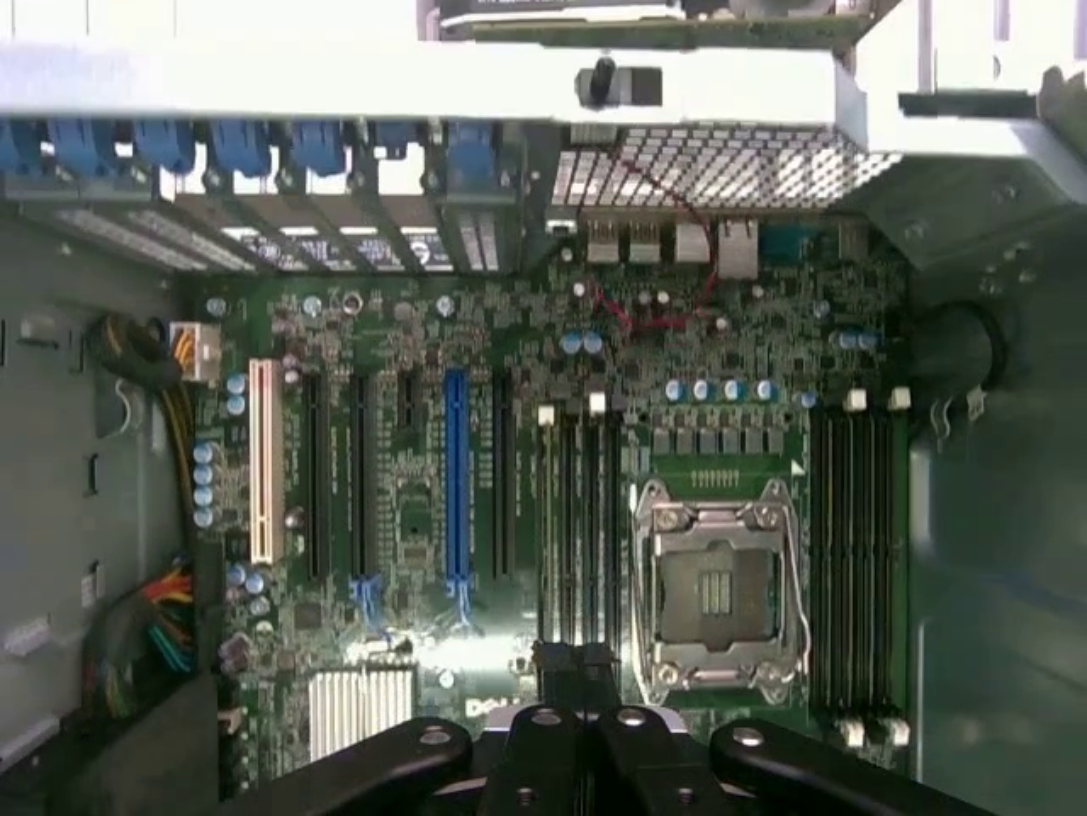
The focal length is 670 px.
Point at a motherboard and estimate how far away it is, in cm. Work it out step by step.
Location: (617, 449)
Edge pixels: (195, 514), (903, 488)
Span in the image = √((903 - 195)² + (514 - 488)²) = 708 px
Physical span ≈ 31.7 cm
Depth = focal length × physical span / span in the image = 670 × 31.7 / 708 = 30.0 cm
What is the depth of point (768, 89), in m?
0.152
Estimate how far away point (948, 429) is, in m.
0.284
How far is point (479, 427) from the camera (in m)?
0.300
